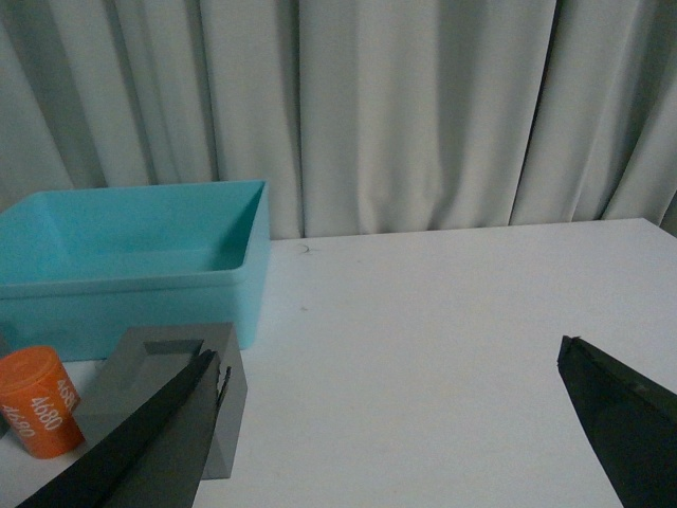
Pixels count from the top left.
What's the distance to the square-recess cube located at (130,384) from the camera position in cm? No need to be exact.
30 cm
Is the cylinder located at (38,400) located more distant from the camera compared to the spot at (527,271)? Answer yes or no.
no
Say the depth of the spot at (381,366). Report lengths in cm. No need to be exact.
41 cm
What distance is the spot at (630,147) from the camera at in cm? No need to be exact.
62 cm
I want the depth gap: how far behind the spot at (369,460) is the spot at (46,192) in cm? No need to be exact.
23 cm
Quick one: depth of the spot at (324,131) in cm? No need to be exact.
55 cm
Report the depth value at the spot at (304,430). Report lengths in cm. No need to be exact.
35 cm
